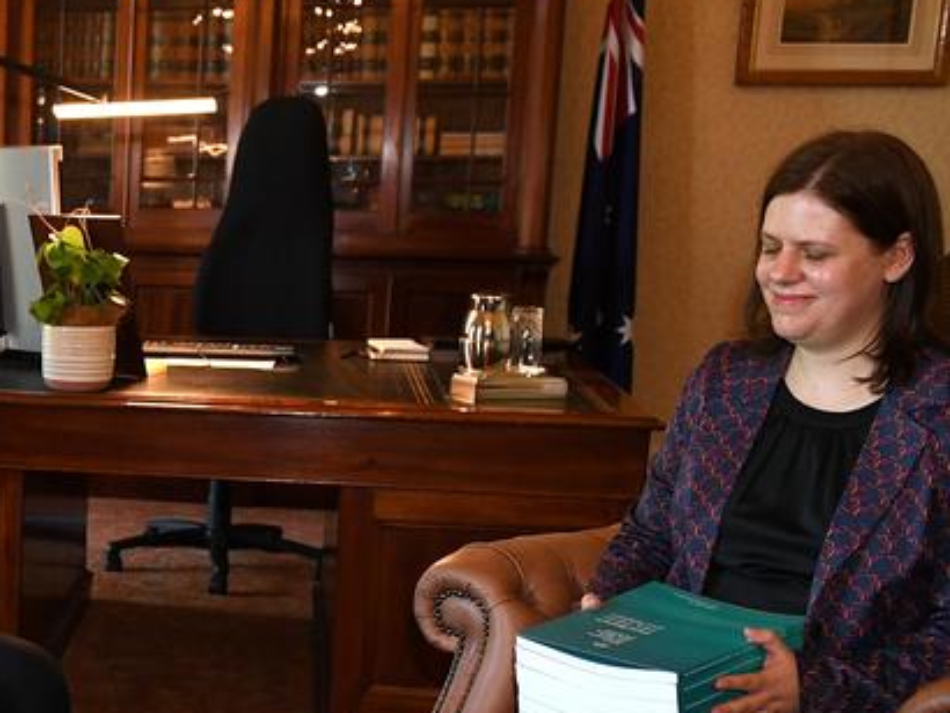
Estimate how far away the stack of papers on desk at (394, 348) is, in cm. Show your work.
Edge pixels: (364, 348), (430, 351)
Real size ~ 16.2 cm
Size in pixels = sqrt((430 - 364)**2 + (351 - 348)**2) = 66 px
Focal length ~ 1550 px
Depth = focal length * real size / size in pixels = 1550 * 16.2 / 66 = 380.5 cm
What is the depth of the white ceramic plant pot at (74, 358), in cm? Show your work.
Edge pixels: (41, 358), (116, 358)
Real size ~ 14.7 cm
Size in pixels = 116 - 41 = 75 px
Depth = focal length * real size / size in pixels = 1550 * 14.7 / 75 = 303.8 cm
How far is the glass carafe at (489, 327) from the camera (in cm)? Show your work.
Edge pixels: (485, 292), (484, 370)
Real size ~ 15.3 cm
Size in pixels = sqrt((485 - 484)**2 + (370 - 292)**2) = 78 px
Depth = focal length * real size / size in pixels = 1550 * 15.3 / 78 = 304.0 cm
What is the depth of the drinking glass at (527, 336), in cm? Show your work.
Edge pixels: (528, 305), (526, 374)
Real size ~ 14.0 cm
Size in pixels = sqrt((528 - 526)**2 + (374 - 305)**2) = 69 px
Depth = focal length * real size / size in pixels = 1550 * 14.0 / 69 = 314.5 cm
